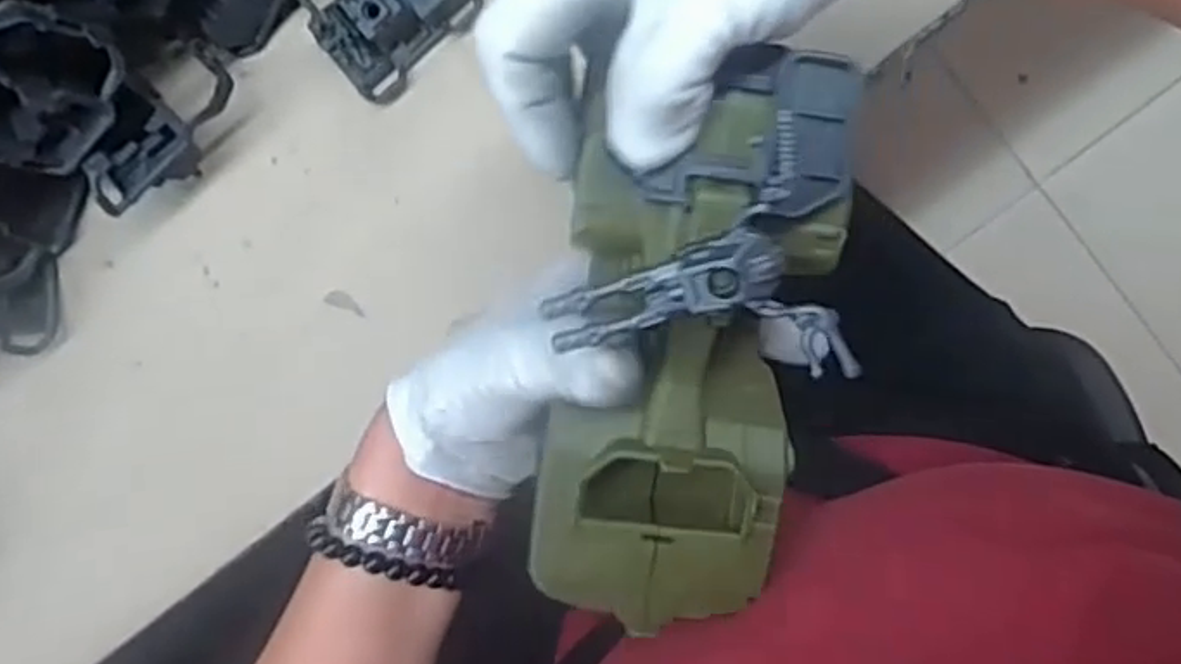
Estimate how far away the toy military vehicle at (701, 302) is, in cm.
29.1
